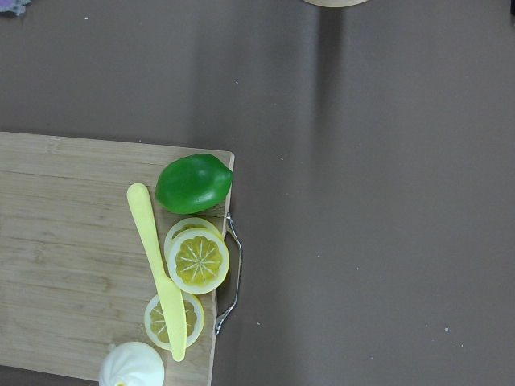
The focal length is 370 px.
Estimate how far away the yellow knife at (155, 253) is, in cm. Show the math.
True size ≈ 16.7 cm
Opposite edges: (136, 184), (184, 352)
Size in pixels = sqrt((184 - 136)^2 + (352 - 184)^2) = 175 px
Distance = focal length * true size / size in pixels = 370 * 16.7 / 175 = 35.3 cm
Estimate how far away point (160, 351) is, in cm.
35.7
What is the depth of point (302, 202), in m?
0.368
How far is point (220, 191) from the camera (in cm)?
32.5
